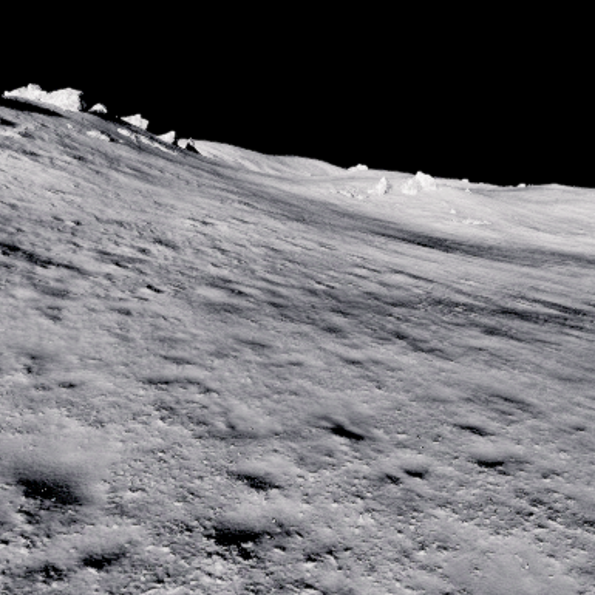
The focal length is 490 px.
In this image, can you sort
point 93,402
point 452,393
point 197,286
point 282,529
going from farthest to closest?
point 197,286, point 452,393, point 93,402, point 282,529

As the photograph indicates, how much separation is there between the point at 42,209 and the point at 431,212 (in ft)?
155

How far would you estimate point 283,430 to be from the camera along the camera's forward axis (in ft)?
26.0

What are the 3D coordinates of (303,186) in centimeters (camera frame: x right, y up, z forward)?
(116, 1447, 6486)

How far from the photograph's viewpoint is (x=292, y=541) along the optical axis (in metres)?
5.60

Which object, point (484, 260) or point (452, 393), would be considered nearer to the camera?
point (452, 393)

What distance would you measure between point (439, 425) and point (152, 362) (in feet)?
18.2

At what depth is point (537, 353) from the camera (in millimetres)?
13086

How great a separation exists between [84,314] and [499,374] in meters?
9.77

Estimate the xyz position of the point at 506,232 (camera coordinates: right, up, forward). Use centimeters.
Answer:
(2498, 775, 5619)

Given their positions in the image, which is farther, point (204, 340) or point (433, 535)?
point (204, 340)

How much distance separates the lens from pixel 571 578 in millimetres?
5274

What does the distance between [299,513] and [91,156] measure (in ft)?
126

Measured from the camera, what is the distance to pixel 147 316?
12.5 m

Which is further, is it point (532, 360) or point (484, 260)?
point (484, 260)

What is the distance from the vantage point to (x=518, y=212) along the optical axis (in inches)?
2695

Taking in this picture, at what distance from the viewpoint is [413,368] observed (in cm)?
1100

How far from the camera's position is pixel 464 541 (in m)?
5.76

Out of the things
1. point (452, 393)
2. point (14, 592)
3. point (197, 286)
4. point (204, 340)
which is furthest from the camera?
point (197, 286)

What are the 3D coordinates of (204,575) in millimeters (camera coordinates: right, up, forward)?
(-893, -2782, 5089)

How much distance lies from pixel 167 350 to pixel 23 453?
3.97m

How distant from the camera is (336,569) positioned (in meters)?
5.24

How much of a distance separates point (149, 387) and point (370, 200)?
189 ft
